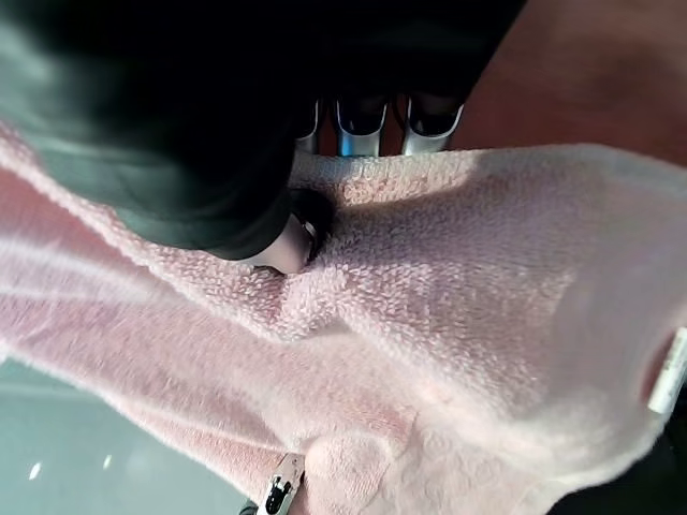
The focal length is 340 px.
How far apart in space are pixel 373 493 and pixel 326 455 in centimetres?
3.0

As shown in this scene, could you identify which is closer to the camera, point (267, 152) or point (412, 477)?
point (267, 152)

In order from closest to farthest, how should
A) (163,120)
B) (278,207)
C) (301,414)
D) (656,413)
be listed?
1. (163,120)
2. (278,207)
3. (301,414)
4. (656,413)

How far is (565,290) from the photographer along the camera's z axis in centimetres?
12.9

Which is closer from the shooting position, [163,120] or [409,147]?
[163,120]

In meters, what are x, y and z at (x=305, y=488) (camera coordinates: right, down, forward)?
(-0.011, 0.111, 0.175)

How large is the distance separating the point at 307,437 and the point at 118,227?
128 mm

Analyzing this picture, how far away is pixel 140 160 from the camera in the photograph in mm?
50

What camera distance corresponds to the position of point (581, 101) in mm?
164

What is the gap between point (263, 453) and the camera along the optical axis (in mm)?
168

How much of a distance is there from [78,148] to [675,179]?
0.179 m

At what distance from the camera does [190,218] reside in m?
0.063

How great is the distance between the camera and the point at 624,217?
0.426 feet

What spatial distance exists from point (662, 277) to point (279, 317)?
170mm

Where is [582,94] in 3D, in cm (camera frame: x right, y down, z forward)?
(12.3, -8.6, 16.2)

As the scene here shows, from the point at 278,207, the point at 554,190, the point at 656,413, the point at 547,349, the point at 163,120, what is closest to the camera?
the point at 163,120

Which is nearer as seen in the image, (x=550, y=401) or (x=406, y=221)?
(x=406, y=221)

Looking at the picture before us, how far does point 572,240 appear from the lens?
4.86 inches

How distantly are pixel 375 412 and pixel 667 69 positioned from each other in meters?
0.206

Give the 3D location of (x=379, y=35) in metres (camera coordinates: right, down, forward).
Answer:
(0.010, -0.045, 0.064)

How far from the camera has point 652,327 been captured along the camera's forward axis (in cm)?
16.0

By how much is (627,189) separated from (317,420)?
0.158m

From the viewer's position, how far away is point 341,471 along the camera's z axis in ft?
0.563
